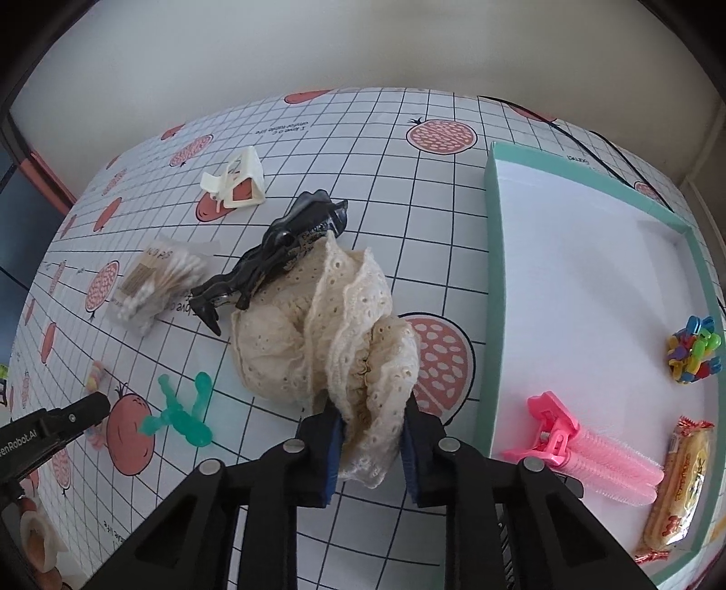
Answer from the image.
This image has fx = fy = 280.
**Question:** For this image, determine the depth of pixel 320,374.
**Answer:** 0.103 meters.

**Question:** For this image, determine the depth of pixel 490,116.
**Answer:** 0.218 meters.

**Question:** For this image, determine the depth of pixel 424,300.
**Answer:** 0.146 meters.

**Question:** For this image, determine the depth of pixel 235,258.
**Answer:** 0.175 meters.

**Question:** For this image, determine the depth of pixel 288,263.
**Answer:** 0.132 meters.

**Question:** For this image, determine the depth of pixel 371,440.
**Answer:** 0.094 meters.

